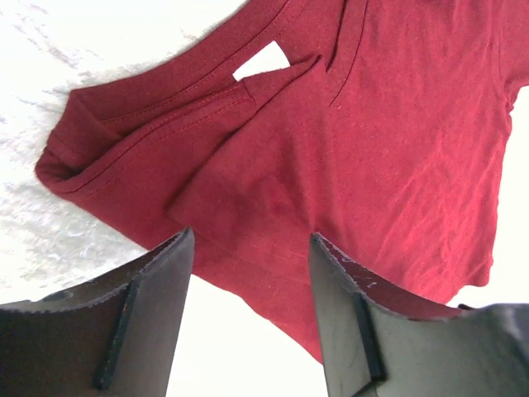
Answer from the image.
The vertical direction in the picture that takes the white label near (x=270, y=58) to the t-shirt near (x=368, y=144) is down.
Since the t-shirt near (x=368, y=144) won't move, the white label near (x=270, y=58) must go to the right in the image to meet it.
